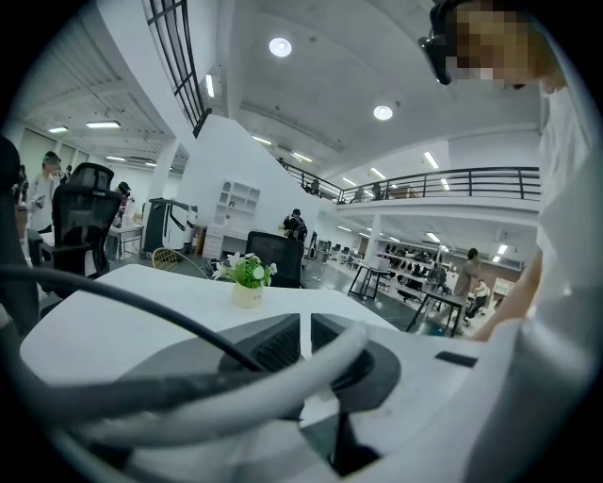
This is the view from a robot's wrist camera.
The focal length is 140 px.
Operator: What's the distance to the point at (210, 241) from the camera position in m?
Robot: 2.8 meters
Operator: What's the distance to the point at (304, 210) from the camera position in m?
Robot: 4.3 meters
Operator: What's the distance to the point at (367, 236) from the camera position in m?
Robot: 6.2 meters
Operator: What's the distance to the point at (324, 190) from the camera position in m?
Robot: 6.7 meters
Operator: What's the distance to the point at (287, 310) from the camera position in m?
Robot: 0.5 meters
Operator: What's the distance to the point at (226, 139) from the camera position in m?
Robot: 3.0 meters
